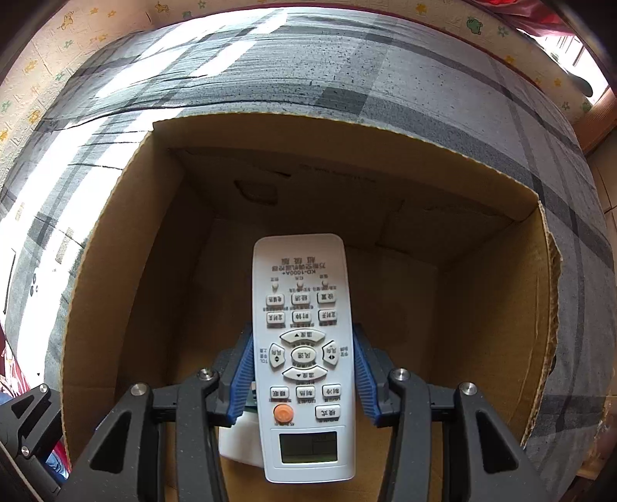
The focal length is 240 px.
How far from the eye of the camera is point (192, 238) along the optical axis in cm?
16.8

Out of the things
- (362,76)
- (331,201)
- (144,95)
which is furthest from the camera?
(144,95)

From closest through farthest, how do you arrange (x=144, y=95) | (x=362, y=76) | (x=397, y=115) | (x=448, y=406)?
(x=448, y=406) < (x=397, y=115) < (x=362, y=76) < (x=144, y=95)

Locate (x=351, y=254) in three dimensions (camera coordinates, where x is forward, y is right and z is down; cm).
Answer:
(18.2, 3.7, -1.0)

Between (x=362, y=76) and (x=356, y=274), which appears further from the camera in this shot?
(x=362, y=76)

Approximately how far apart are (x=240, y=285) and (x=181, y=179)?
0.300 feet

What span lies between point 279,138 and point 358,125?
0.037 m

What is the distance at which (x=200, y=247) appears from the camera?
0.611 ft

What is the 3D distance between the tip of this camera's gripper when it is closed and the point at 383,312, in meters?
0.071

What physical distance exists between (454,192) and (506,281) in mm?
57

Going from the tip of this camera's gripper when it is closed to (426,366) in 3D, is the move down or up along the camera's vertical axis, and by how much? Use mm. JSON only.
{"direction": "down", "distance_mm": 39}

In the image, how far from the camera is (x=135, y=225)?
0.348ft

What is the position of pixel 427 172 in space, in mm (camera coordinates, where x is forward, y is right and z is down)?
(88, 54, -42)

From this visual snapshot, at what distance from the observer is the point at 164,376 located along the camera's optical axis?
16.0 centimetres

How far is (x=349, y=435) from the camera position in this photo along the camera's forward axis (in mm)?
92

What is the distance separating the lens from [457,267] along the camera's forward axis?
6.14 inches

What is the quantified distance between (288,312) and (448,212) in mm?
98

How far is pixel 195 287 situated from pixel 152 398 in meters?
0.127

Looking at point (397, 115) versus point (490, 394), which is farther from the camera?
point (397, 115)

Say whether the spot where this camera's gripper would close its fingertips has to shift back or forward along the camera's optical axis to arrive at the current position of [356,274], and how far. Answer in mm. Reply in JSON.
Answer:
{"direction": "forward", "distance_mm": 49}

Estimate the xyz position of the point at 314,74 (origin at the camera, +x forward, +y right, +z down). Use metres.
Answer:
(0.259, 0.015, -0.278)

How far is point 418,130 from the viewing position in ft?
0.728

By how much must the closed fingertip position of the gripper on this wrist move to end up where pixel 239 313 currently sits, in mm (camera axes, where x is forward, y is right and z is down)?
(46, -51, -2)

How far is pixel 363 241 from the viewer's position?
0.563ft

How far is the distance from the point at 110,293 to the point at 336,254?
123mm

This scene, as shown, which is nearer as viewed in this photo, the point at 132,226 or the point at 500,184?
the point at 500,184

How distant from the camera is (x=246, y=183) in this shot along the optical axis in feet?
0.464
